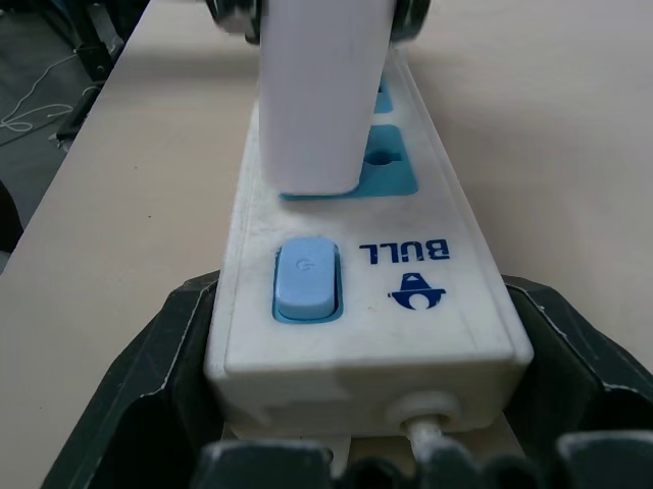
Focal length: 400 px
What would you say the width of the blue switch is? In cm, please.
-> 1.1 centimeters
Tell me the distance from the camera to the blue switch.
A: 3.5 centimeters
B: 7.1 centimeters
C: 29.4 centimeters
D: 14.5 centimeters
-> B
